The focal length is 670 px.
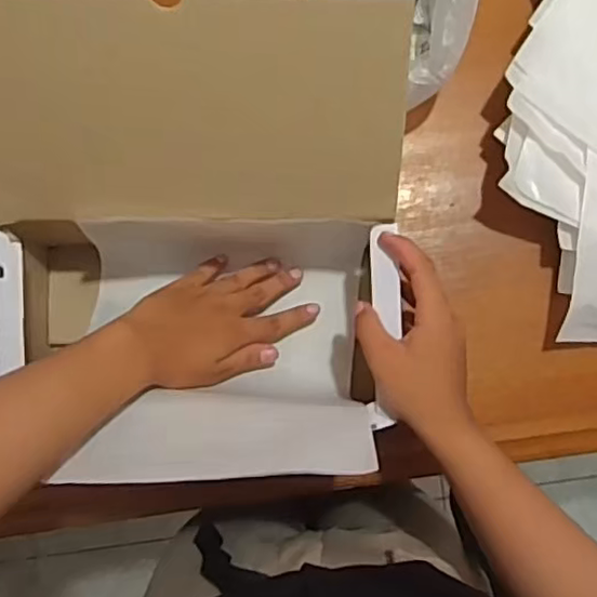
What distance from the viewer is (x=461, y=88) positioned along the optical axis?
0.593 metres

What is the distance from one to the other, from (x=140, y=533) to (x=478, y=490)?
1.071 meters

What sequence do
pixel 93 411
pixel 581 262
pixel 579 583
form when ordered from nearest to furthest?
pixel 579 583 → pixel 93 411 → pixel 581 262

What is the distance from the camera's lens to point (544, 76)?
1.799 feet

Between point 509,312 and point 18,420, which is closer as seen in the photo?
point 18,420

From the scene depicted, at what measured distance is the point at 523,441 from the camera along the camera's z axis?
560 millimetres

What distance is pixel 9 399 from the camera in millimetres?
393

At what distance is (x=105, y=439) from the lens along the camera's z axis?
452mm

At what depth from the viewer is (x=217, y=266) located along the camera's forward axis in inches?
22.10

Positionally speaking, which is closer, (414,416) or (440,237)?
(414,416)

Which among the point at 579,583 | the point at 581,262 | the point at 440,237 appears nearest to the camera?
the point at 579,583

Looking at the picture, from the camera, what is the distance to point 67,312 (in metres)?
0.573

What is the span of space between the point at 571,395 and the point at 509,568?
211mm

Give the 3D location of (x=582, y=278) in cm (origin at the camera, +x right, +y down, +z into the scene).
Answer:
(22.7, -1.4, 52.7)

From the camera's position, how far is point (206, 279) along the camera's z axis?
21.65 inches

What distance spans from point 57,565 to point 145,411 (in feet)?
3.312

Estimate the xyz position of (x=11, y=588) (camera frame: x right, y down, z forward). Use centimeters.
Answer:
(-55.6, 56.9, 130.1)

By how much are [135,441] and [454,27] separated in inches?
15.00

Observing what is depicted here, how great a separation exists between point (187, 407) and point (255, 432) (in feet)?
0.172

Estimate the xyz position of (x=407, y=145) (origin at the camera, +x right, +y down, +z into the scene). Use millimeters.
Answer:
(94, -127, 579)

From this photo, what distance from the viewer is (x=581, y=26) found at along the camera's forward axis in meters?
0.561

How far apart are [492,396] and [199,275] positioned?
26.5 cm
